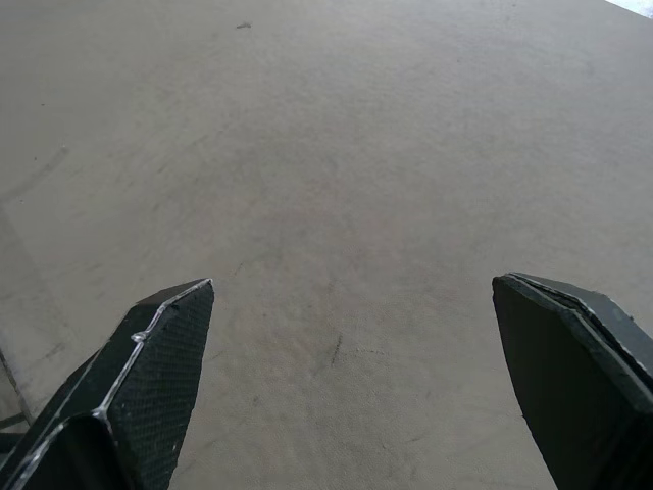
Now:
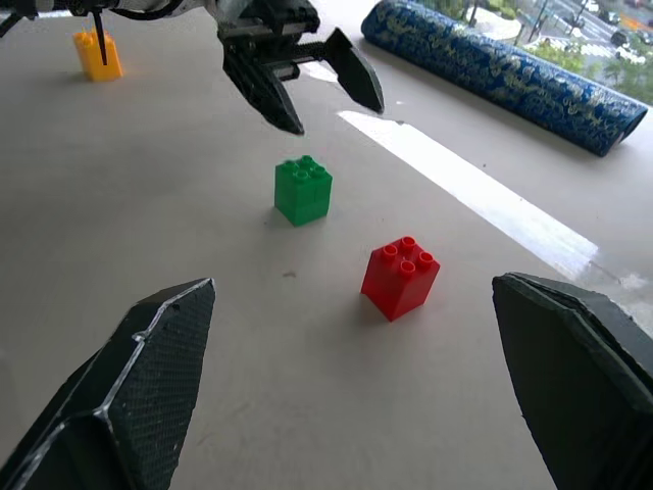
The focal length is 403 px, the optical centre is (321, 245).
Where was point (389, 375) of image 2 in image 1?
[351, 95]
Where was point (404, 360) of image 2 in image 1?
[368, 82]
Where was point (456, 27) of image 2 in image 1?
out of view
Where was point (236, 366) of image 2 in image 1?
[190, 109]
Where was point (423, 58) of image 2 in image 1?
out of view
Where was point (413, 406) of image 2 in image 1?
[378, 116]
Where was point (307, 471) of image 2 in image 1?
[267, 177]
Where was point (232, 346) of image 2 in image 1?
[185, 94]
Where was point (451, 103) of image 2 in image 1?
out of view
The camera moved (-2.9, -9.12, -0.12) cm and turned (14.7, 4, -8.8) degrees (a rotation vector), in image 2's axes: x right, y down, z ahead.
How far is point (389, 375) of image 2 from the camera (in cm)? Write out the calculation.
Same point in image 1: (351, 95)
Lens distortion: small
Corrected for the turn = (351, 95) rotated by (-14.7, -4, 8.8) degrees = (335, 208)
Disparity in y = 208 − 375 = -167 px
Pixels from centre = 208 − 245 = -37 px
Depth = (focal length × move down − pixels from centre × move ahead) ÷ disparity = (403 × (-9.12) − (-37) × (-0.12)) ÷ (-167) = (-3675.36 − 4.44) ÷ (-167) = -3679.8 ÷ (-167) = 22.0 cm
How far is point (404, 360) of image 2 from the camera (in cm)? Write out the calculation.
Same point in image 1: (368, 82)
Lens distortion: small
Corrected for the turn = (368, 82) rotated by (-14.7, -4, 8.8) degrees = (353, 200)
Disparity in y = 200 − 360 = -160 px
Pixels from centre = 200 − 245 = -45 px
Depth = (focal length × move down − pixels from centre × move ahead) ÷ disparity = (403 × (-9.12) − (-45) × (-0.12)) ÷ (-160) = (-3675.36 − 5.4) ÷ (-160) = -3680.76 ÷ (-160) = 23.0 cm
